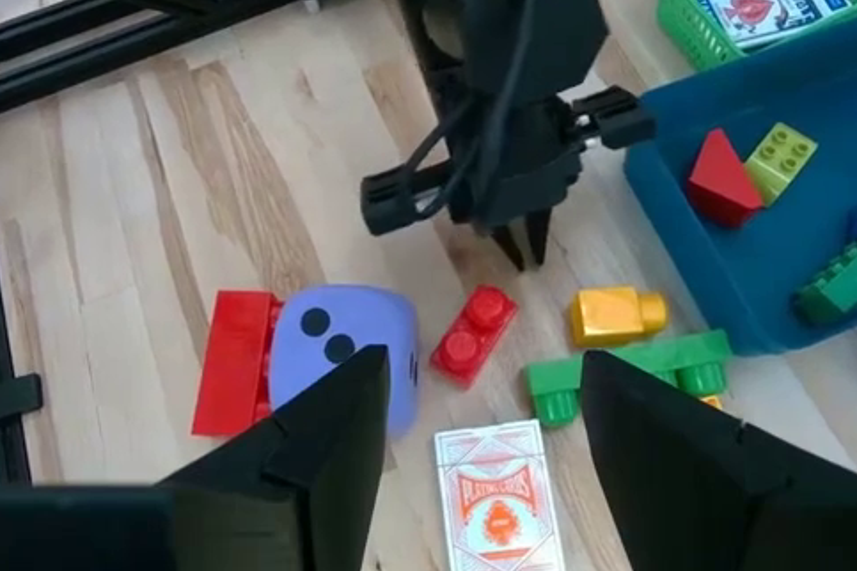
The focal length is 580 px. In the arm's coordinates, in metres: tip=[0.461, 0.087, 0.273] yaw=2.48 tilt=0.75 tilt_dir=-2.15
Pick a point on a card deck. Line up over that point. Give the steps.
Card deck: pixel (495, 500)
Where the gripper would land: (483, 464)
Offset right in the picture ≈ 0.007 m
Offset up in the picture ≈ -0.021 m
Picture right, in the arm's axes = (cos(yaw), sin(yaw)) = (cos(2.48), sin(2.48)) = (-0.789, 0.614)
Picture up, in the arm's axes = (-sin(yaw), cos(yaw)) = (-0.614, -0.789)
Move = offset right × picture right + offset up × picture up = 0.007 × (-0.789, 0.614) + (-0.021) × (-0.614, -0.789) = (0.007, 0.021) m
Goal = tip + move = (0.461, 0.087) + (0.007, 0.021) = (0.468, 0.108) m
Length of the move = √(0.007² + 0.021²) = 0.022 m
Lined up already (within 0.02 m)? 0.022 ≥ 0.02, so no
